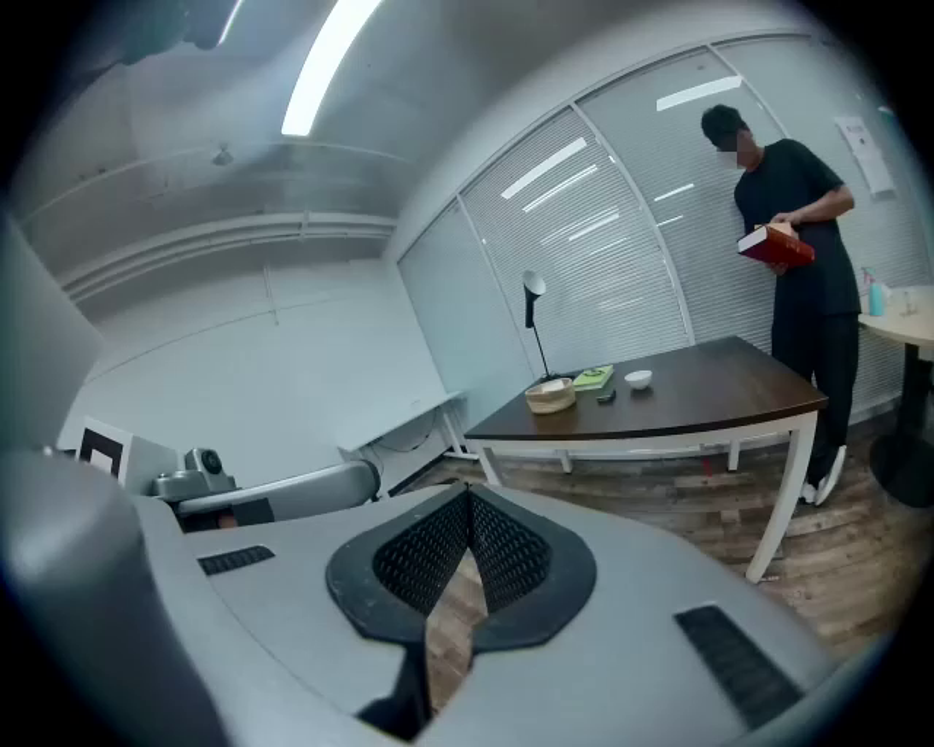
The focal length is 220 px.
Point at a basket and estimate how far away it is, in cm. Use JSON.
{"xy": [543, 400], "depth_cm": 82.5}
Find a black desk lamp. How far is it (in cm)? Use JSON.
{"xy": [533, 283], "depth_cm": 109.6}
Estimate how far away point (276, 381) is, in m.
1.521
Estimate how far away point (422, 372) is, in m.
2.338
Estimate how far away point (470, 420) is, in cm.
228.8
